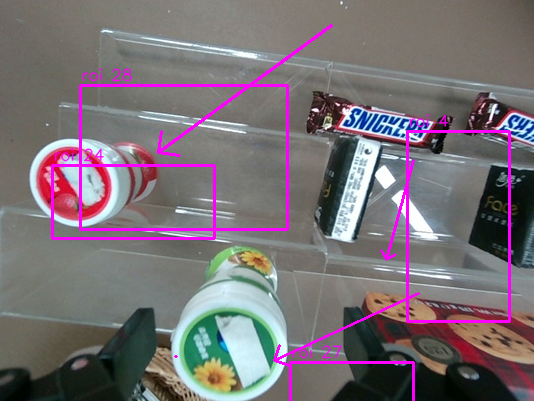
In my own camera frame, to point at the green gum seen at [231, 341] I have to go down.
